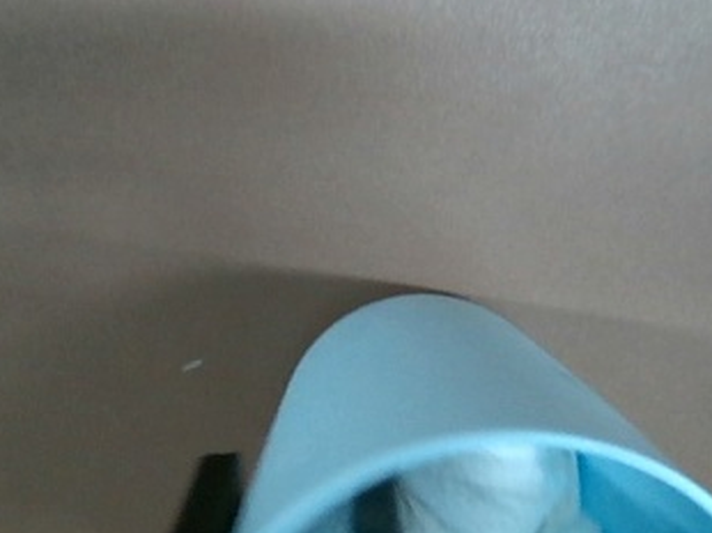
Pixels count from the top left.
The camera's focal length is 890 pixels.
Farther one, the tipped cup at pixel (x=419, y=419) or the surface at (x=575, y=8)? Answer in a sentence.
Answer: The surface at (x=575, y=8) is the more distant one.
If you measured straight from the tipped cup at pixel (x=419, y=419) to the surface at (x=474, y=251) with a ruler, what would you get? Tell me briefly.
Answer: About 5.7 centimetres apart.
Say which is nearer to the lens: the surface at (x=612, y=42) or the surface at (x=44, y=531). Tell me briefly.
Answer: Going with the surface at (x=612, y=42).
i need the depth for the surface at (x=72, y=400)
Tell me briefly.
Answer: 18.6 centimetres.
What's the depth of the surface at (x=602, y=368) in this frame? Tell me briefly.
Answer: Roughly 18.7 centimetres.
